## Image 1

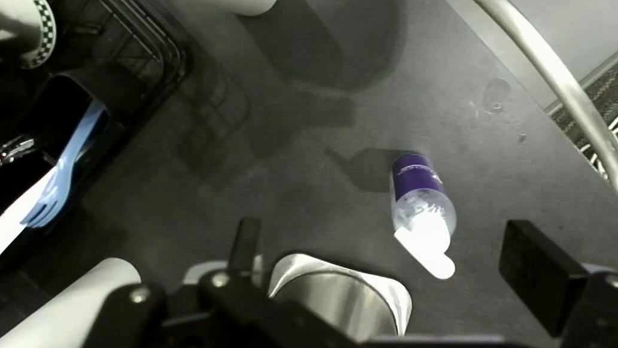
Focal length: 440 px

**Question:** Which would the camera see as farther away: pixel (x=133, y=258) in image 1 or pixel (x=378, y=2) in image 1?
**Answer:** pixel (x=133, y=258) in image 1

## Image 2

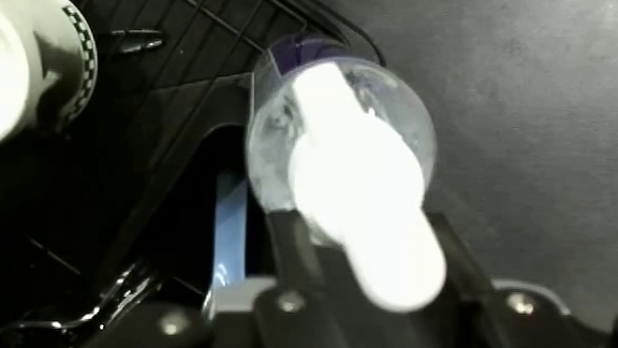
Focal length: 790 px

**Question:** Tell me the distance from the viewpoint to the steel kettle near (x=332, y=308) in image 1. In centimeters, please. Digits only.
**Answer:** 45.5

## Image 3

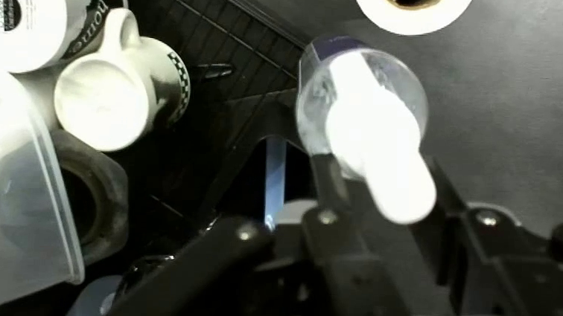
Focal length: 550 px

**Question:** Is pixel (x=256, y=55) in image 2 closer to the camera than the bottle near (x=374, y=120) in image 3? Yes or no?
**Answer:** No.

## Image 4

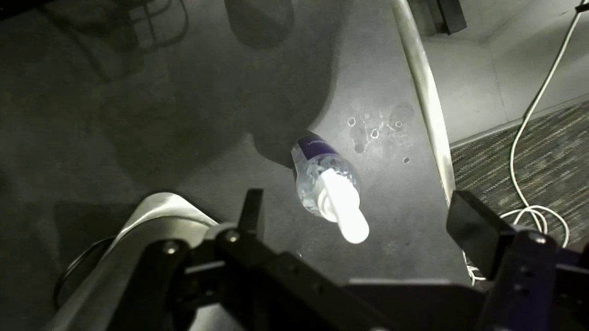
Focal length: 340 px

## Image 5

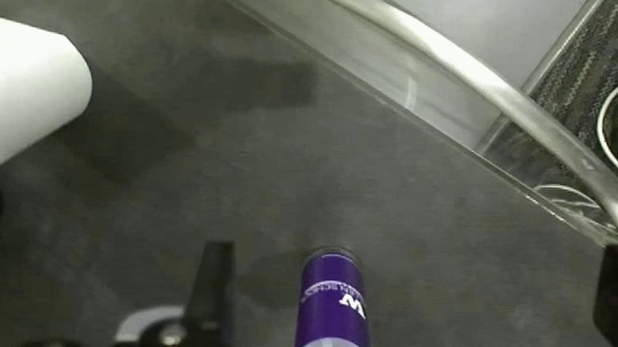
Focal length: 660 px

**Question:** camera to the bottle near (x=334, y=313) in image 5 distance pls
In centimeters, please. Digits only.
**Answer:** 41.2

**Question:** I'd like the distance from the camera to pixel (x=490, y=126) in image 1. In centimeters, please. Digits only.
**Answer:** 44.8

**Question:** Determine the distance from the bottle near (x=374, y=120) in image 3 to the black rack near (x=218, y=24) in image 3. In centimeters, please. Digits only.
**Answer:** 34.7

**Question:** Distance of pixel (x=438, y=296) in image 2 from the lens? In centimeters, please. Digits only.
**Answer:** 15.1

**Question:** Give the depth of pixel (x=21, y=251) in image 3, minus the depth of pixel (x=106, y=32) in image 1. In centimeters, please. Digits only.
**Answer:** -9.9

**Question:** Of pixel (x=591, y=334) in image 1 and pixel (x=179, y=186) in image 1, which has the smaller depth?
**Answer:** pixel (x=591, y=334) in image 1

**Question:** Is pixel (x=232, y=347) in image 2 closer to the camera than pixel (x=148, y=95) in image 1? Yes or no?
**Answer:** Yes.

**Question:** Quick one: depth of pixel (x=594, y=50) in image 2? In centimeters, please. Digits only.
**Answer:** 46.1

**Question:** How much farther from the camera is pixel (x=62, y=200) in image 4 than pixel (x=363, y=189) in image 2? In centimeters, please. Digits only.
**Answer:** 21.7

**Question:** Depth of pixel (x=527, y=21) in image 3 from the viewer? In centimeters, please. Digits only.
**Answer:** 46.8

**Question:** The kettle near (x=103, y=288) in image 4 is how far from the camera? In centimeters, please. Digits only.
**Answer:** 26.5

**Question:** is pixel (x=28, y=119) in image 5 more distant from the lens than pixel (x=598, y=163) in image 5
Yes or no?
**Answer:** No.

